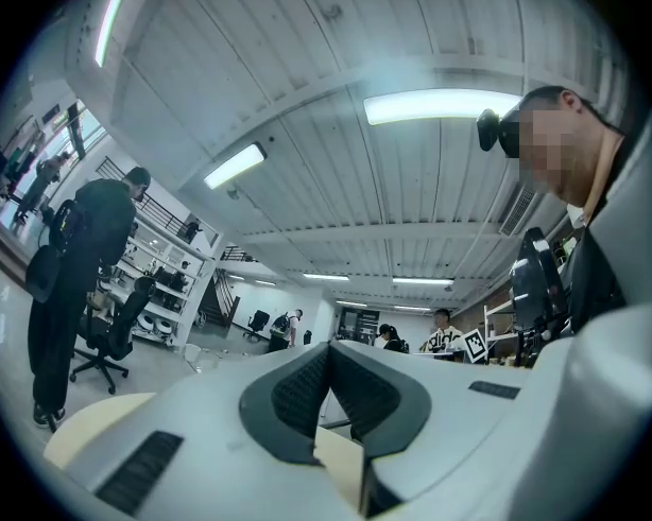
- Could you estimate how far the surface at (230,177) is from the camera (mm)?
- 1584 millimeters
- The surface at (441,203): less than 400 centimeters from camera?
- yes
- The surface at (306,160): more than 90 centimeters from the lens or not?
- yes
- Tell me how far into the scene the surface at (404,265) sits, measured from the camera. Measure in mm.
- 3288 millimeters
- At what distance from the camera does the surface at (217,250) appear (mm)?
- 3134 millimeters
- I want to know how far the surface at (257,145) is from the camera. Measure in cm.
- 119.7 centimeters
